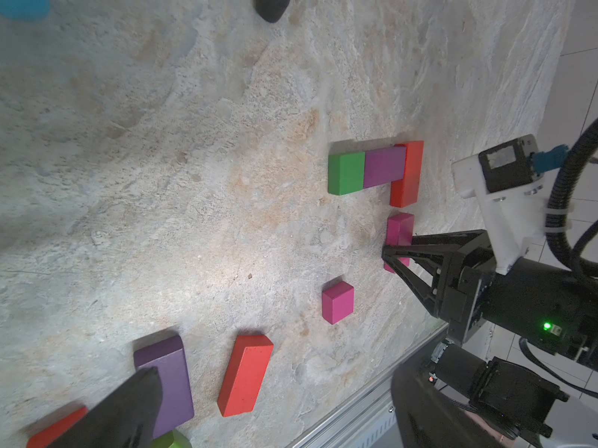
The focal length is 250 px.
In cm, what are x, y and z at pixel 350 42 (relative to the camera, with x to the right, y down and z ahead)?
(3.8, -12.9, 20.0)

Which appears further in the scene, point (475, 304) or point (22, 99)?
point (475, 304)

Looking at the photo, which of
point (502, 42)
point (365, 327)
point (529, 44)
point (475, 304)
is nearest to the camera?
point (475, 304)

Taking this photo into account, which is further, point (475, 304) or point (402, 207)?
point (402, 207)

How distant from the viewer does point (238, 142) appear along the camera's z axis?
163 millimetres

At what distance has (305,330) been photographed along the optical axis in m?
0.244

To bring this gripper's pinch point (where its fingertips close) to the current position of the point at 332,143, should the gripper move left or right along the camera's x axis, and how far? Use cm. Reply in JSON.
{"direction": "right", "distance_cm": 3.5}

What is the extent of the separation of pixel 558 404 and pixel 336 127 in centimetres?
43.2

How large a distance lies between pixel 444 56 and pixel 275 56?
0.677 feet

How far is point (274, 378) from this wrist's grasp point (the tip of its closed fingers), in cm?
16.5

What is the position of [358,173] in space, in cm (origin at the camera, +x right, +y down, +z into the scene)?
(4.8, -3.9, 21.7)

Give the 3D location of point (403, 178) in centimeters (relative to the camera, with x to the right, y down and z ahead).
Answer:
(10.2, -4.1, 26.0)

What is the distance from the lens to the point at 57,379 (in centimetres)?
12.6

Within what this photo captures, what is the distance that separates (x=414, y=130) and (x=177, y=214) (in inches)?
9.70

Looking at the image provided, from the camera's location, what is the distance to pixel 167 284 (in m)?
0.153

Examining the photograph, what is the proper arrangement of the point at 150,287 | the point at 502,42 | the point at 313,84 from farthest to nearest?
the point at 502,42
the point at 313,84
the point at 150,287

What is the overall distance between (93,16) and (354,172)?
0.590 feet

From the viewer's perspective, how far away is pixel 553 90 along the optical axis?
48.9cm

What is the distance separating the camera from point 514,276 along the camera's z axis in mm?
215

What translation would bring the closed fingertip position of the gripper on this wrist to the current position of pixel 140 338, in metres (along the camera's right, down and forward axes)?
(-0.093, 0.014, 0.057)

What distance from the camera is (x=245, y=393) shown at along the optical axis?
19.5 centimetres

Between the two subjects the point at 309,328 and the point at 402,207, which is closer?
the point at 309,328

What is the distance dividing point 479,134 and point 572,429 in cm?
35.7

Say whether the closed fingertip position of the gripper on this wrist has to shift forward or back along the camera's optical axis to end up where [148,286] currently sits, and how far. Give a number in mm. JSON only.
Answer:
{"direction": "forward", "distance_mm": 54}

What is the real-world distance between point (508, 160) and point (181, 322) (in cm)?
25.8

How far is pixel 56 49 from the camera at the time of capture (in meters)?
0.103

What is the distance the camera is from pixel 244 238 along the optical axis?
0.181 metres
